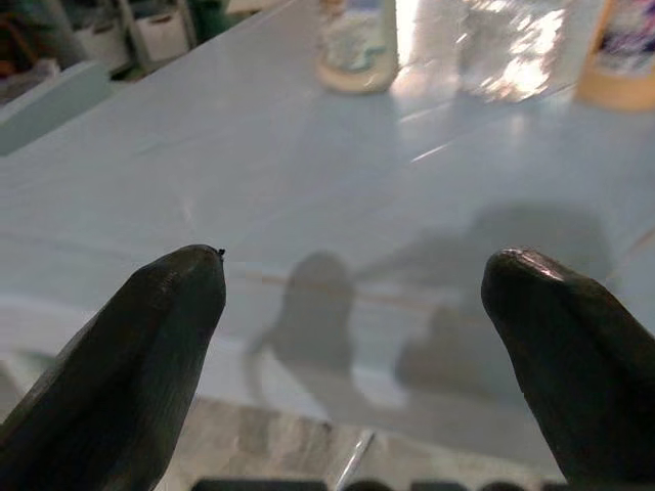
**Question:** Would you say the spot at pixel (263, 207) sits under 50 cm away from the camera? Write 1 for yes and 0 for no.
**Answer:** 1

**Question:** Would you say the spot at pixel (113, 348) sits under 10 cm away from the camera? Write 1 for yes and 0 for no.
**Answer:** 1

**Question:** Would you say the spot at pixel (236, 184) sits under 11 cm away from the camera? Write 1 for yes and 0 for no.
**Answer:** 0

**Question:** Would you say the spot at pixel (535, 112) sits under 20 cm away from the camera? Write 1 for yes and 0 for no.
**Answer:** 0

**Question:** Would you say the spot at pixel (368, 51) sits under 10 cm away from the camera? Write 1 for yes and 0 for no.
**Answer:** 0

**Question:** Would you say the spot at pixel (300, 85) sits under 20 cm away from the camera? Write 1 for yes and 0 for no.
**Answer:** 0

